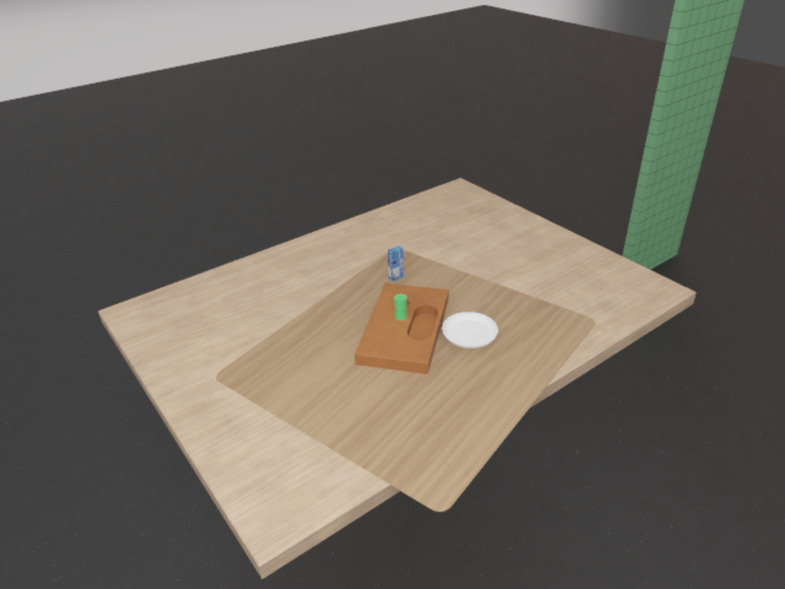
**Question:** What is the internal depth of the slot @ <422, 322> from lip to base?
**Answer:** 1.9 cm

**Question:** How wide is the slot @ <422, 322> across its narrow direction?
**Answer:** 4.3 cm

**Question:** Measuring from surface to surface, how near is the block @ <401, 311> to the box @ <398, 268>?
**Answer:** 3.7 cm

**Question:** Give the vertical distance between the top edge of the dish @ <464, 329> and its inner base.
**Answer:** 1.1 cm

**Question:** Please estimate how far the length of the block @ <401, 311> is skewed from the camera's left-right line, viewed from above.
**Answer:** 77 deg

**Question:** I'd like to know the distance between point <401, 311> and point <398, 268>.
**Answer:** 16.1 cm

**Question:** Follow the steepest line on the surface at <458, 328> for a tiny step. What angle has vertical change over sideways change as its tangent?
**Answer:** 2 deg

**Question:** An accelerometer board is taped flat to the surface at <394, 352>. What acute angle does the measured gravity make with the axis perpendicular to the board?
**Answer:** 2 deg

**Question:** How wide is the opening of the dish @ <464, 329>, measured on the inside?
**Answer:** 9.1 cm

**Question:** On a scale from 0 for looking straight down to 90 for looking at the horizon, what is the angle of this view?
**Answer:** 55 deg

